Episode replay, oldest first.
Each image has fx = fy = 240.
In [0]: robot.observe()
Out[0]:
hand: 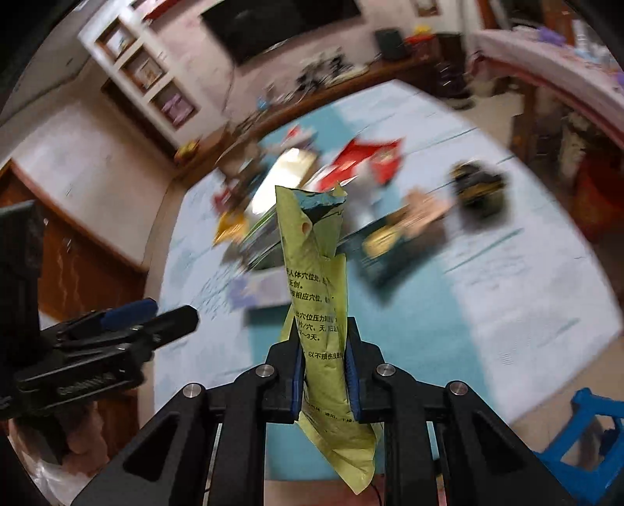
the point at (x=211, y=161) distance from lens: 54.5 inches
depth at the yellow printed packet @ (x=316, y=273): 3.6 inches
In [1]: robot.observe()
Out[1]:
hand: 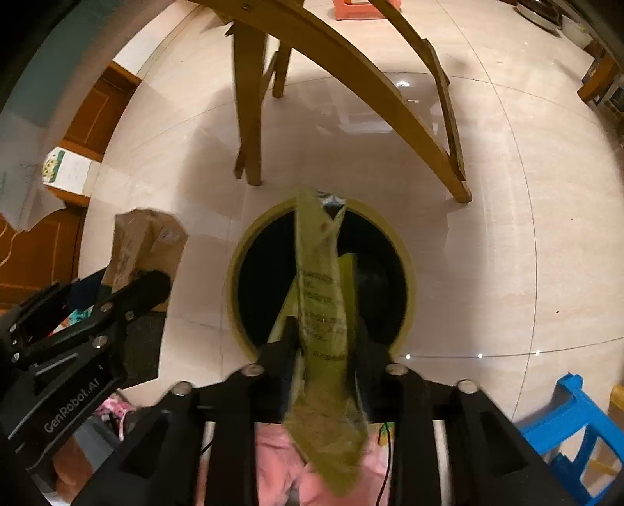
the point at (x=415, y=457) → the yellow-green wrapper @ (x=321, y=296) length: 2.8 inches
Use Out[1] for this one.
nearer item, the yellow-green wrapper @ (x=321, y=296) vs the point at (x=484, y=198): the yellow-green wrapper @ (x=321, y=296)
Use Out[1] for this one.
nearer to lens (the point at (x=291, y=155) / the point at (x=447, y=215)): the point at (x=447, y=215)
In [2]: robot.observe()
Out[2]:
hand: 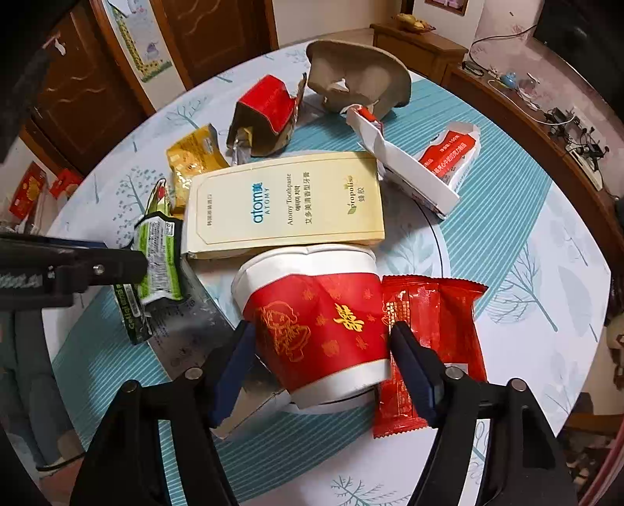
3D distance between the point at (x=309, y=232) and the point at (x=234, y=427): 4.5 inches
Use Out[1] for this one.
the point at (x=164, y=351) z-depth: 26.4 inches
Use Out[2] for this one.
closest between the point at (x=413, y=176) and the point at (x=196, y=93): the point at (x=413, y=176)
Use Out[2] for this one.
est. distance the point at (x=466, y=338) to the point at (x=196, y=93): 15.4 inches
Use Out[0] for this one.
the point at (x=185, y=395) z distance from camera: 2.4 inches
